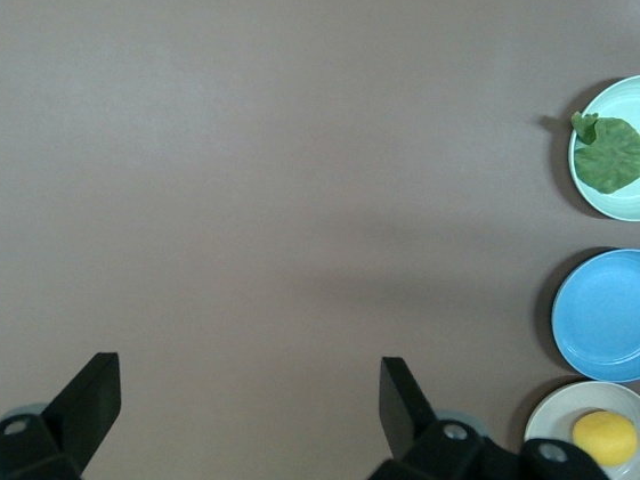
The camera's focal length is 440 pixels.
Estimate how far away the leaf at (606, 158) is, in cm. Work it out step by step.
Actual size ≈ 10.5 cm
Edges: (606, 118), (606, 193)
Size in pixels = 193 - 118 = 75 px
Depth = focal length * actual size / size in pixels = 440 * 10.5 / 75 = 61.6 cm
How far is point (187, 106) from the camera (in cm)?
61.0
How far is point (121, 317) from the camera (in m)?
0.644
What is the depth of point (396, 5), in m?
0.596
